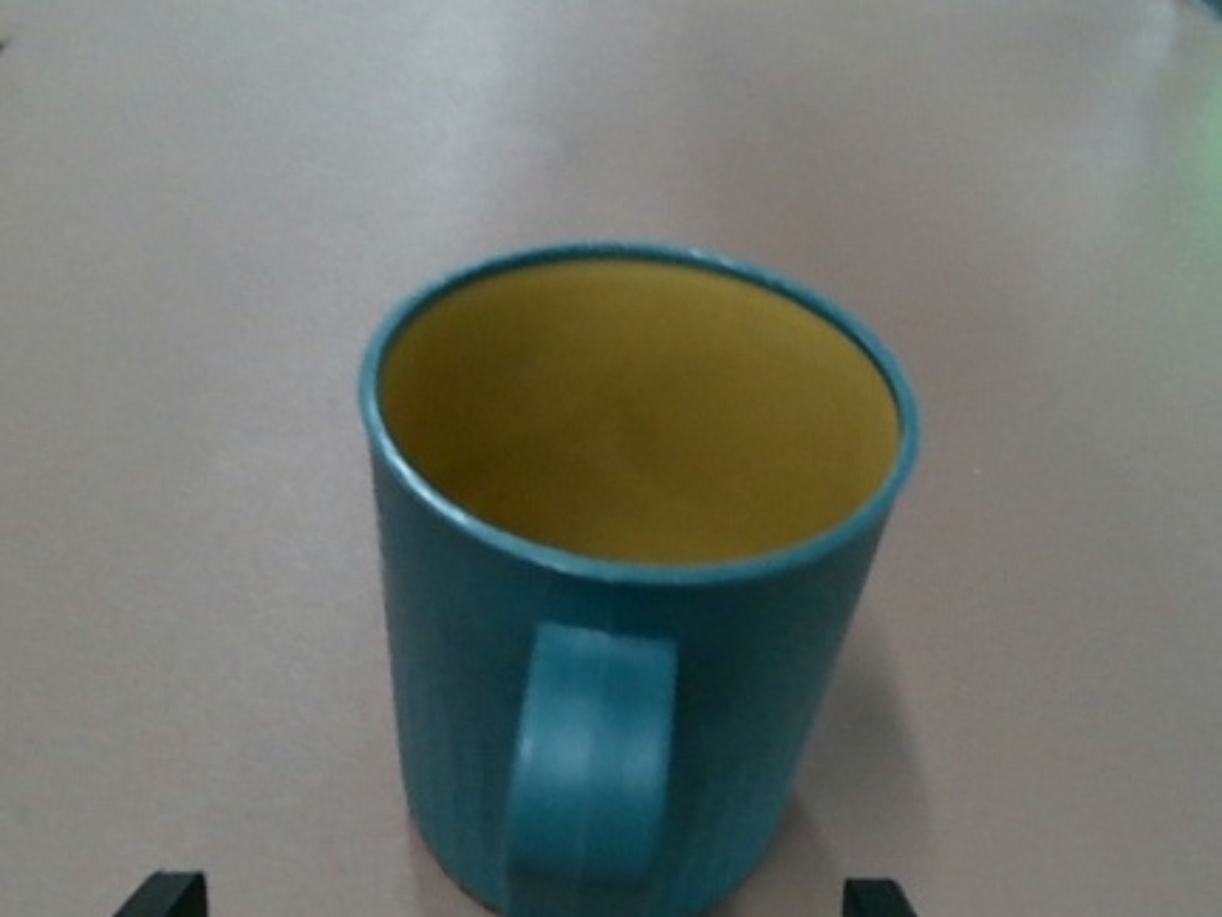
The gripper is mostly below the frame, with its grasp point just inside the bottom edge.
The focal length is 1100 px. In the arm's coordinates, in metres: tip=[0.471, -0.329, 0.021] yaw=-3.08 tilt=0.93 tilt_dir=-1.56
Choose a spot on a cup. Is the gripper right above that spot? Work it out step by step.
Cup: at (635, 584)
Spot straight below the gripper: (528, 896)
Offset right in the picture ≈ 0.011 m
Offset up in the picture ≈ 0.008 m
Picture right, in the arm's axes = (cos(yaw), sin(yaw)) = (cos(-3.08), sin(-3.08)) = (-0.998, -0.062)
Picture up, in the arm's axes = (-sin(yaw), cos(yaw)) = (0.062, -0.998)
Move = offset right × picture right + offset up × picture up = 0.011 × (-0.998, -0.062) + 0.008 × (0.062, -0.998) = (-0.010, -0.009) m
New position = tip + move = (0.471, -0.329) + (-0.010, -0.009) = (0.461, -0.338) m
Length of the move = √((-0.010)² + (-0.009)²) = 0.013 m
Lined up (within 0.02 m)? 0.013 < 0.02, so yes
